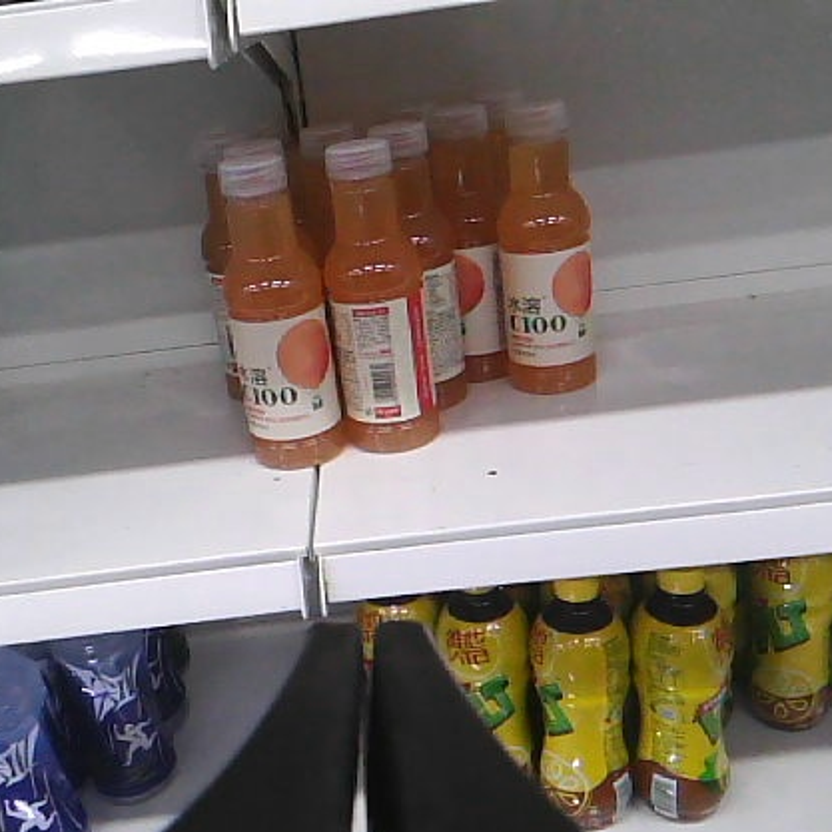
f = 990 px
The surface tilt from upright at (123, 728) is 0°.
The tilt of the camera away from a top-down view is 65°.
